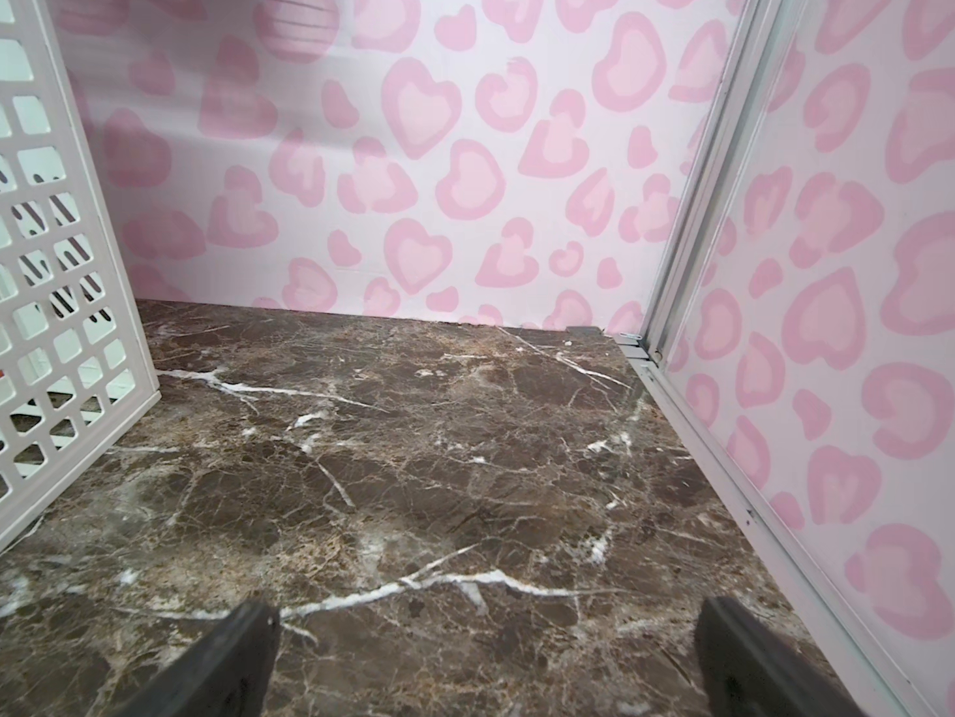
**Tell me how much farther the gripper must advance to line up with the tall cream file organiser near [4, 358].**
0.125 m.

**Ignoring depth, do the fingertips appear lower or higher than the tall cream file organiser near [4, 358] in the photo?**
Lower.

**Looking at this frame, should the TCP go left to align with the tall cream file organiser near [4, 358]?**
Yep.

